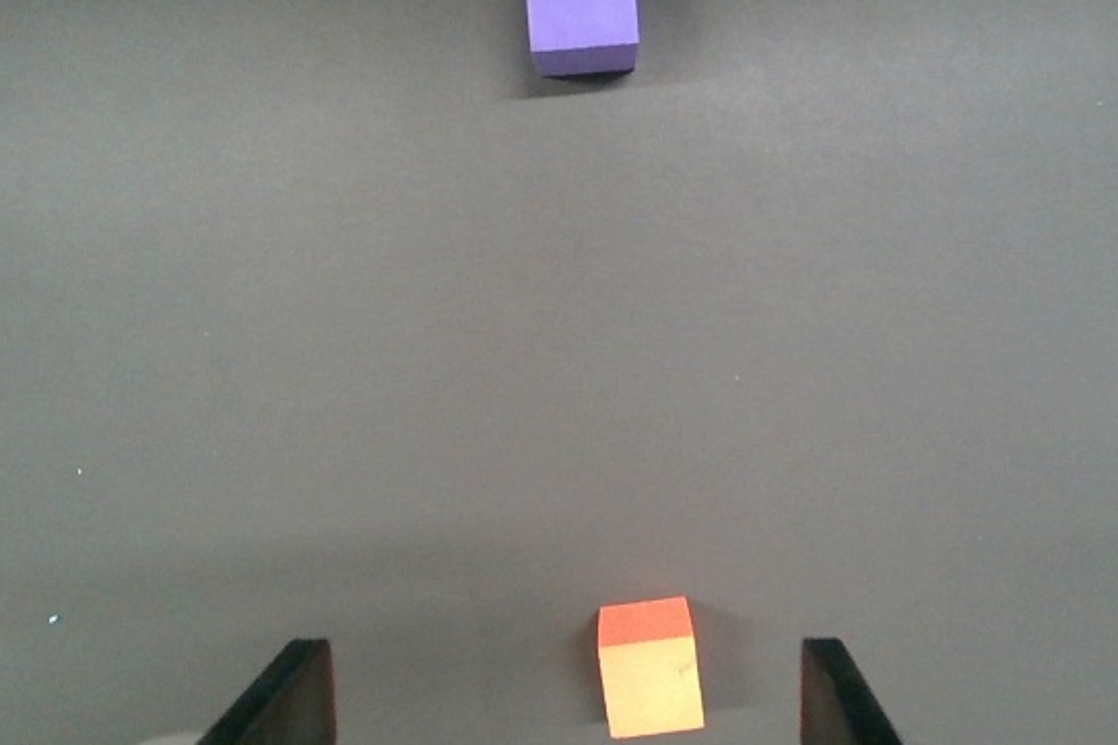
To put the orange block near (646, 638) at the purple block near (582, 9), which way in the frame must it move? Pick up or down.
(A) down
(B) up
(B) up

Does the orange block near (646, 638) have a width below 10 cm?
(A) Yes
(B) No
(A) Yes

